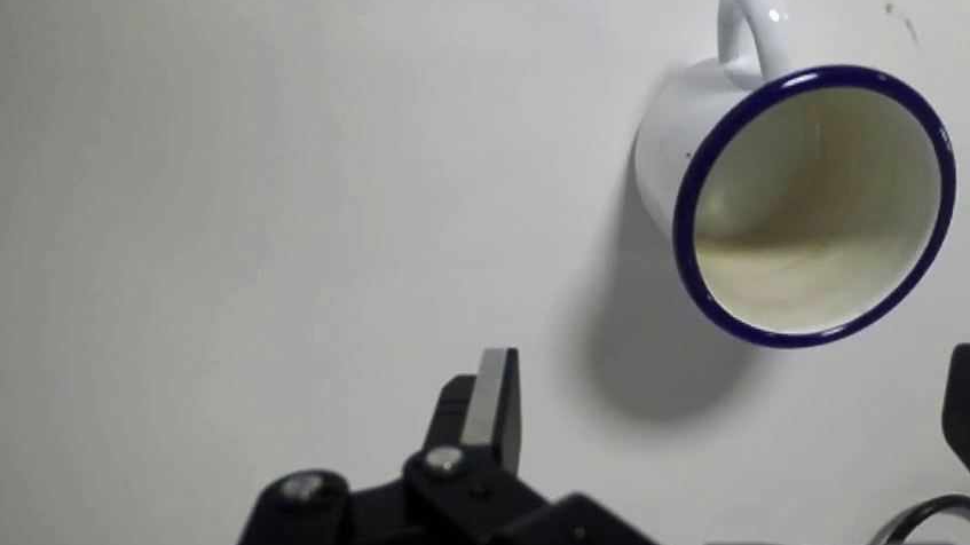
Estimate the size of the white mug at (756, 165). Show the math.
True size: about 11.2 cm
Edge pixels: (656, 96), (919, 279)
Size in the image = sqrt((919 - 656)^2 + (279 - 96)^2) = 320 px
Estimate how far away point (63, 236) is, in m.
0.28
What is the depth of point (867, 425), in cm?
38.4
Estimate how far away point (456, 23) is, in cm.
27.8
